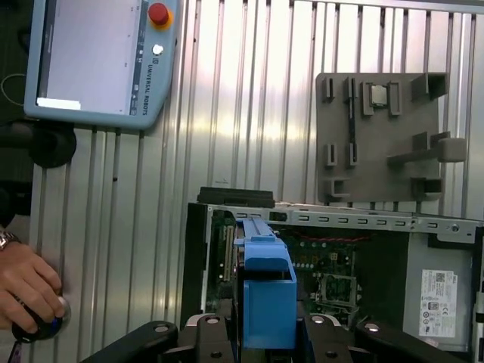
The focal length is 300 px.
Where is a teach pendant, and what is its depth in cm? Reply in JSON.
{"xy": [98, 60], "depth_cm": 47.7}
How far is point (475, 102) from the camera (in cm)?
51.6
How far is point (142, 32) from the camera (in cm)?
47.4
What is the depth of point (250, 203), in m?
0.345
